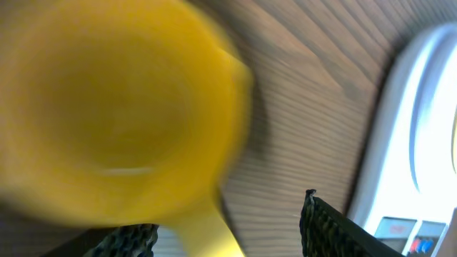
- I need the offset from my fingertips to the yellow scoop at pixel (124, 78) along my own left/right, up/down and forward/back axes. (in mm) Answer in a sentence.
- For the jaws to reach the yellow scoop at pixel (124, 78), they need to travel 38 millimeters to the left, 52 millimeters up and 14 millimeters forward.
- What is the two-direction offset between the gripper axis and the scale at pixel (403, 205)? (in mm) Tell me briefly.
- Go 130 millimeters to the right and 54 millimeters down.
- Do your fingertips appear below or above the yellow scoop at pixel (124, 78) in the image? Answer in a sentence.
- The fingertips appear below the yellow scoop at pixel (124, 78) in the image.
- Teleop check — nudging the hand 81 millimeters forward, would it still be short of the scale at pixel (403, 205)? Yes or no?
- no
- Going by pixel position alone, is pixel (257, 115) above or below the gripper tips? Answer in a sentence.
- In the picture, pixel (257, 115) is above the gripper tips.
